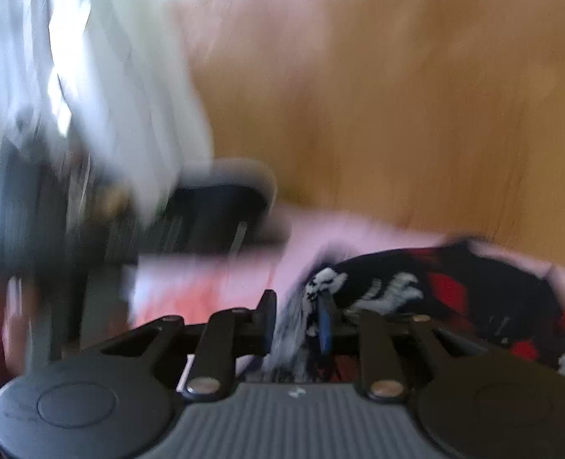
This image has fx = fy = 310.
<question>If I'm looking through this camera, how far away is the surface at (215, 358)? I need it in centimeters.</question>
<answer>Estimated at 6.9 centimeters.</answer>
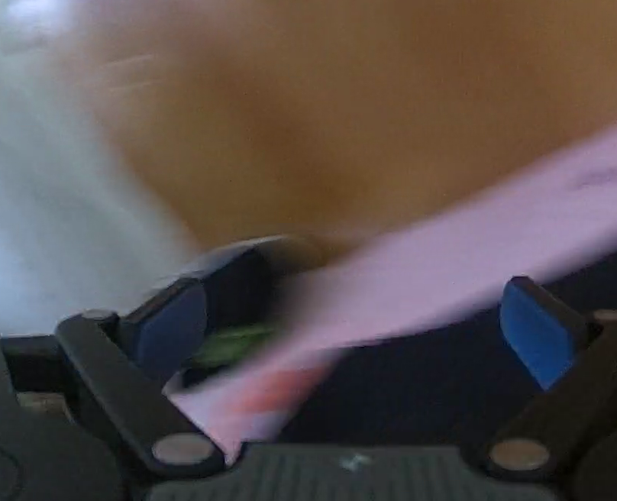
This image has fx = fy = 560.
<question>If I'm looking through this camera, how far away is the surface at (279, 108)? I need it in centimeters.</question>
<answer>Estimated at 64.2 centimeters.</answer>
